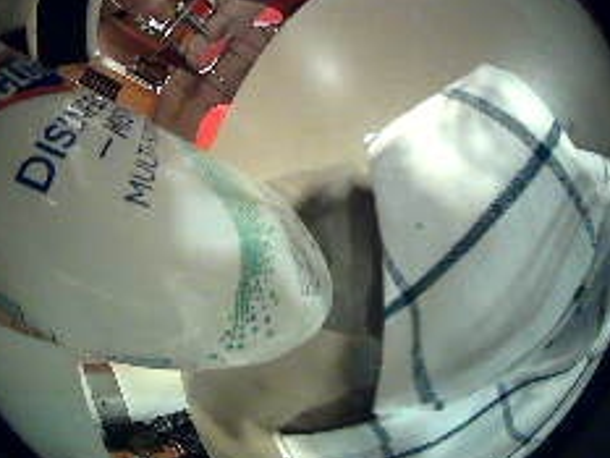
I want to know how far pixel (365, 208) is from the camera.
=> Approximately 0.098 m.
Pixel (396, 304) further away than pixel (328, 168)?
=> No.
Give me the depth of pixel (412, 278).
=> Approximately 0.056 m.
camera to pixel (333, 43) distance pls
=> Approximately 0.117 m.
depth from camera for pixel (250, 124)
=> Approximately 0.148 m.
